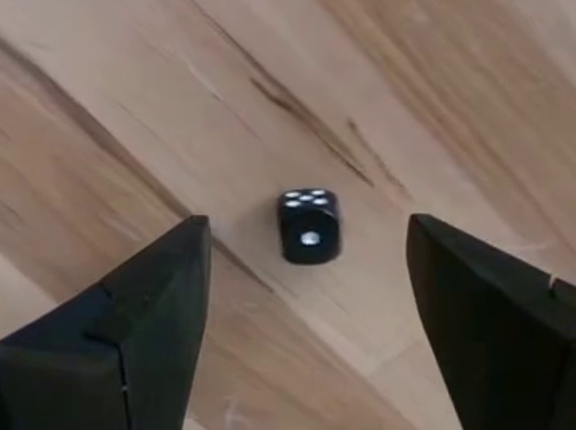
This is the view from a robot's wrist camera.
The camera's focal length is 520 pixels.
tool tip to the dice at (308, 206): 1 centimeter
